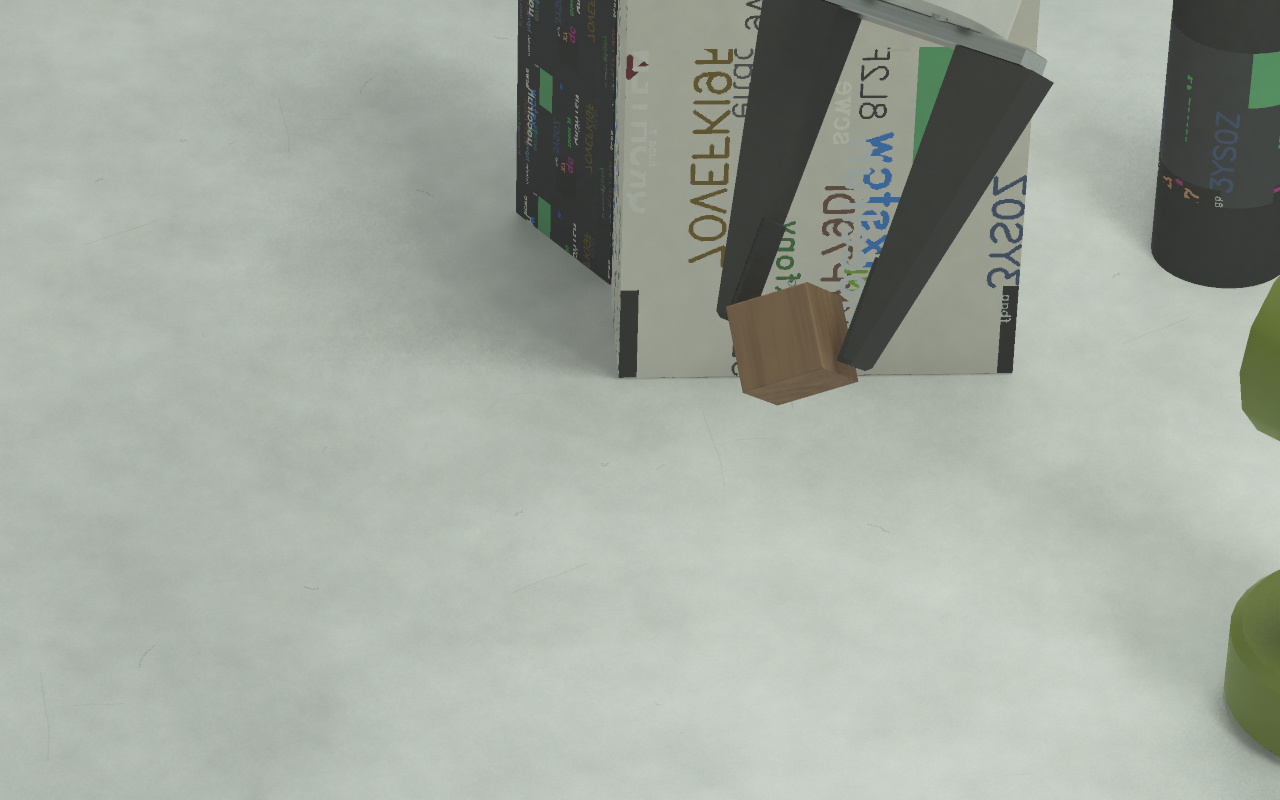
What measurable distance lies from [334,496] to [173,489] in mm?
65

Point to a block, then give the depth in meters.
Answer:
[790, 343], 1.532 meters

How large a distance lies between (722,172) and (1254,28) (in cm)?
23.6

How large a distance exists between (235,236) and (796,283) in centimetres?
26.4

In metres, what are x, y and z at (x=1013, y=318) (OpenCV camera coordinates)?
(0.154, -0.034, 2.100)

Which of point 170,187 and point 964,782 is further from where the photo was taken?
point 170,187

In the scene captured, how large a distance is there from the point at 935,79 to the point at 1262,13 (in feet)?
0.519

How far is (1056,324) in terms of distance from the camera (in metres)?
2.149

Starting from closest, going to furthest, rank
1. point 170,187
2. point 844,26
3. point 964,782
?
1. point 844,26
2. point 964,782
3. point 170,187

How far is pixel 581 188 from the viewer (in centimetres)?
216.1

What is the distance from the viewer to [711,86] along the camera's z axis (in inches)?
79.99

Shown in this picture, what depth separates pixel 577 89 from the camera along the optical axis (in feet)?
7.017

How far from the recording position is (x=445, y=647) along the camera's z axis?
1.945m

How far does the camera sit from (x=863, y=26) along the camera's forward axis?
2.021 m

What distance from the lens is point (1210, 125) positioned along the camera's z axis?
213.6cm

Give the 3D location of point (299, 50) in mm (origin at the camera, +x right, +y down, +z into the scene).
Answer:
(-156, -161, 2333)

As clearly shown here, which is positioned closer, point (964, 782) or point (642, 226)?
point (964, 782)

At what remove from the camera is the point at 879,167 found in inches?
80.98
